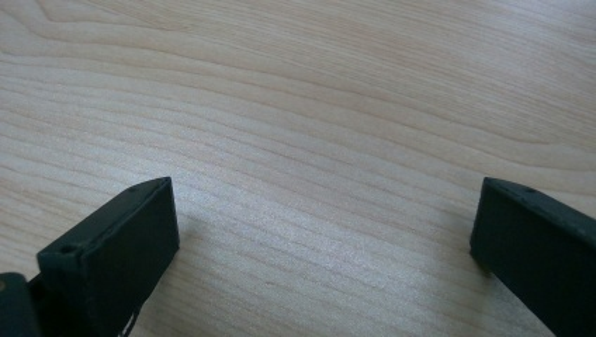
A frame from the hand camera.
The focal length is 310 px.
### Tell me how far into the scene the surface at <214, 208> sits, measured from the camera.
102 millimeters

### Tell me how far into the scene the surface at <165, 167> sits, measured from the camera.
109 millimeters

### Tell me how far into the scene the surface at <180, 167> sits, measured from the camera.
109 millimeters

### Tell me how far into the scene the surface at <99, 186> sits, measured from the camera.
106 millimeters

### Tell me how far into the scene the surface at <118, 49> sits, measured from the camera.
135 millimeters

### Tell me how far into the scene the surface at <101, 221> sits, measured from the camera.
60 millimeters

